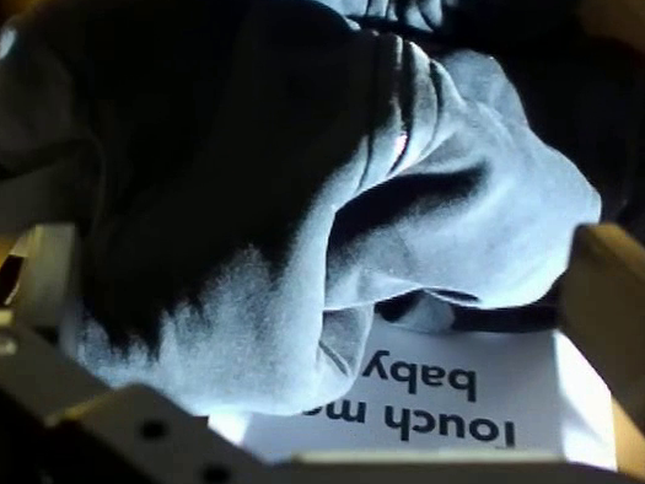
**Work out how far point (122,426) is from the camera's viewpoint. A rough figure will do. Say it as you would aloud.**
four inches

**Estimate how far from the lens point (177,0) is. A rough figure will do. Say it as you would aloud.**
seventeen inches

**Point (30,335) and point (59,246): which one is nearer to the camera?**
point (30,335)

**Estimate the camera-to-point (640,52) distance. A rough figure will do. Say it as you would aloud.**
twenty-three inches

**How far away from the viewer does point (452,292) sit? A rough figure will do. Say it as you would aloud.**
seventeen inches

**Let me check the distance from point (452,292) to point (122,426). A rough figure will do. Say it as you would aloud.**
thirteen inches

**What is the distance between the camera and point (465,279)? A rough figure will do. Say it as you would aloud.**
sixteen inches

